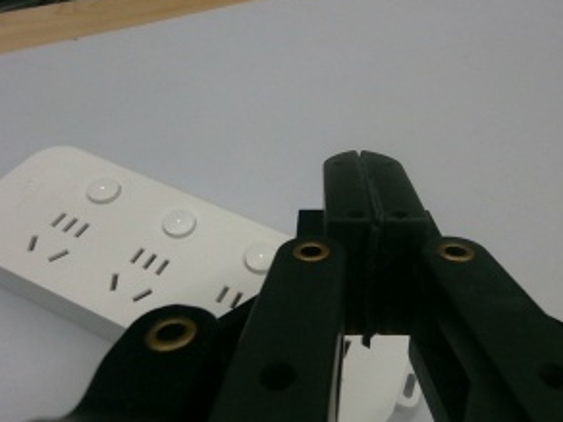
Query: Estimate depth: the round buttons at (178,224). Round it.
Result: 0.20 meters
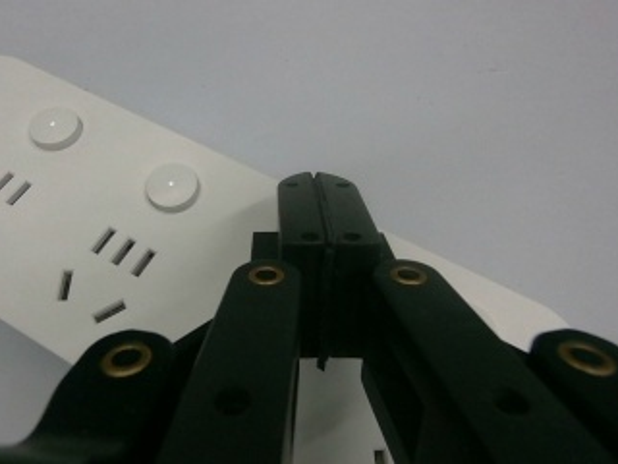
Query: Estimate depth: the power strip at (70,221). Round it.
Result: 0.11 meters
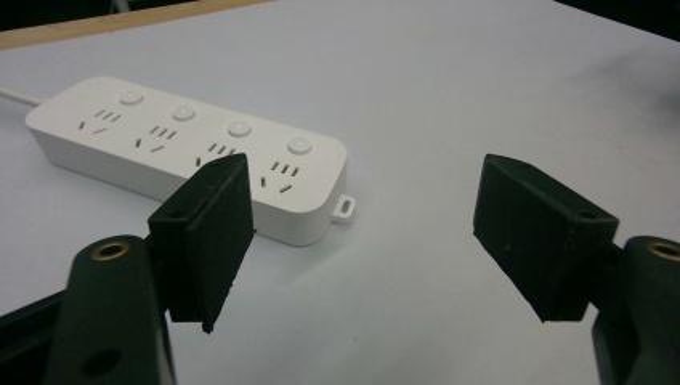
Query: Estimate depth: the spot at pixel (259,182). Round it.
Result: 0.20 meters
